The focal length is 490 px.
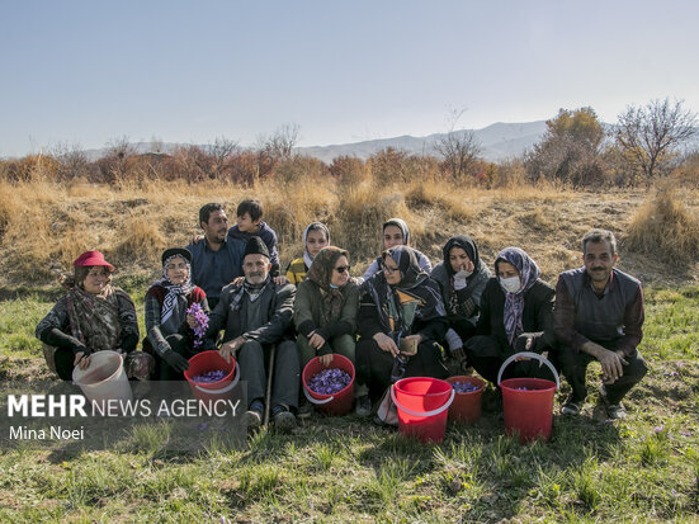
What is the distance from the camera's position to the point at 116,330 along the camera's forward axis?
4231 millimetres

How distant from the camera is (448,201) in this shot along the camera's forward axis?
9628 mm

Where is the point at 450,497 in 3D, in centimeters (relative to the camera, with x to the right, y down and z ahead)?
(55, 127, 264)

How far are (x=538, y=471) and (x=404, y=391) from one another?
37.0 inches

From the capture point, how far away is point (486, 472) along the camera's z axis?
2873 millimetres

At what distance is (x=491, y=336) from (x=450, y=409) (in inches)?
29.7

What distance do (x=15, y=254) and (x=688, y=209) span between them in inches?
476

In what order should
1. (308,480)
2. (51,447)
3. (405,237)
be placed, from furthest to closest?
(405,237) > (51,447) > (308,480)

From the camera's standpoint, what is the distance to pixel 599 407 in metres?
3.81

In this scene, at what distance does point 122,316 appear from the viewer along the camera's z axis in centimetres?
429

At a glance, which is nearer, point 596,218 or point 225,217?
point 225,217

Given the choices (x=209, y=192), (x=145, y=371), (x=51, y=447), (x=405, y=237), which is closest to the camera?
(x=51, y=447)

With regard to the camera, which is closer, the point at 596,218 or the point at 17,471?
the point at 17,471

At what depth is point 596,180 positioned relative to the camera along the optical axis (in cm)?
1448

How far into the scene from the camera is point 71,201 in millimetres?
10507

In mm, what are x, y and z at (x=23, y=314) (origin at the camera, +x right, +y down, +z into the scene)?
(-4393, 701, 6732)

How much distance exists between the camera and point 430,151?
14.4 m

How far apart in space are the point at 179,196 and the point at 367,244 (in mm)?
4907

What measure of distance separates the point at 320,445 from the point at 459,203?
712cm

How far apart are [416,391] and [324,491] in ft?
3.60

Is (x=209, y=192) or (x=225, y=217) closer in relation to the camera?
(x=225, y=217)

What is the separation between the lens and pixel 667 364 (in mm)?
4432

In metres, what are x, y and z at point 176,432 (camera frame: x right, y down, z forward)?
(-1.21, 1.19, 3.48)
